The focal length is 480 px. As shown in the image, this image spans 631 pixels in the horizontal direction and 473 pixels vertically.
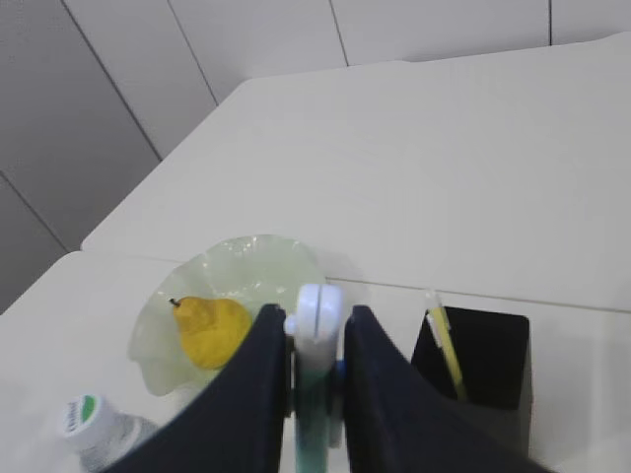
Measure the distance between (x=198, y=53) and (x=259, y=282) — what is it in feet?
2.756

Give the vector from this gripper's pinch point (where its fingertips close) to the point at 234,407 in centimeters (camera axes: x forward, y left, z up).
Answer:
(-4.6, 1.2, -0.4)

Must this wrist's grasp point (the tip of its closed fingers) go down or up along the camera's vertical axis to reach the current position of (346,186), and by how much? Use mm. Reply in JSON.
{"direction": "up", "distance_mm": 73}

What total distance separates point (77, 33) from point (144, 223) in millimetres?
804

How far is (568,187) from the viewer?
57.9 cm

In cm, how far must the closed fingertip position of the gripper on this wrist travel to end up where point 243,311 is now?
42.5

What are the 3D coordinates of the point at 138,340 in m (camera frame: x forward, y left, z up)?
(0.533, 0.196, -0.134)

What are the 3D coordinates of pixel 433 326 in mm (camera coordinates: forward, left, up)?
(370, -88, -83)

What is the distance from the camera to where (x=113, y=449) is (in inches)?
12.47

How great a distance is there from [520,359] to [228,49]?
41.11 inches

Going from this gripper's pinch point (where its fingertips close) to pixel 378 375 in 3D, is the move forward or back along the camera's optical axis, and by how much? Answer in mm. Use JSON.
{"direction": "back", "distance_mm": 37}

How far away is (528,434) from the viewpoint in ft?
1.239

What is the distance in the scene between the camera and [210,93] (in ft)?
4.354

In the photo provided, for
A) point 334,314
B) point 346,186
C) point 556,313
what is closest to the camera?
point 334,314

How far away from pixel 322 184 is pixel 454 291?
0.991 feet

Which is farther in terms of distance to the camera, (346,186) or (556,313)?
(346,186)

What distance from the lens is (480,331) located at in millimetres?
372

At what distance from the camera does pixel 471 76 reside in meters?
0.861

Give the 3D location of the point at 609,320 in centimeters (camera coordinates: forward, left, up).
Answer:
(43.5, -26.0, -9.1)

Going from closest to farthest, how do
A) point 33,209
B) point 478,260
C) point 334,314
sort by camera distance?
1. point 334,314
2. point 478,260
3. point 33,209

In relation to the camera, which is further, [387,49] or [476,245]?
[387,49]

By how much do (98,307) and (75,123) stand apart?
84.4cm

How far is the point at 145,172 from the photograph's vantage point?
159.7cm

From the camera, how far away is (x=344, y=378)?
0.355 ft

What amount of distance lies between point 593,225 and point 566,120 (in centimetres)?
21.8

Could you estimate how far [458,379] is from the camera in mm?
376

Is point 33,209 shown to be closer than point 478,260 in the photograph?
No
